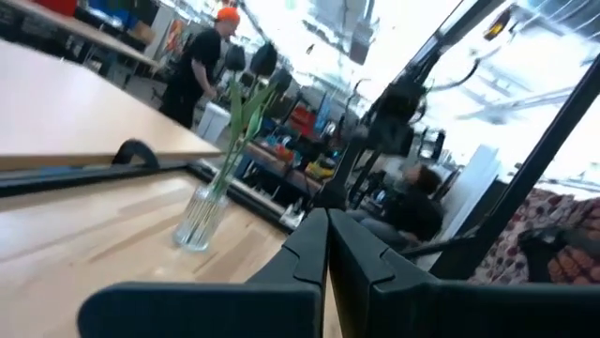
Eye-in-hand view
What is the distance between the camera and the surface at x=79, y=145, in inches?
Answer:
23.6 in, roughly.
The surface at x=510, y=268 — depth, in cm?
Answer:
Around 280.1 cm.
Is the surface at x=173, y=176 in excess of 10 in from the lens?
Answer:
Yes
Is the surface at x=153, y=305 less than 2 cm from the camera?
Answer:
No
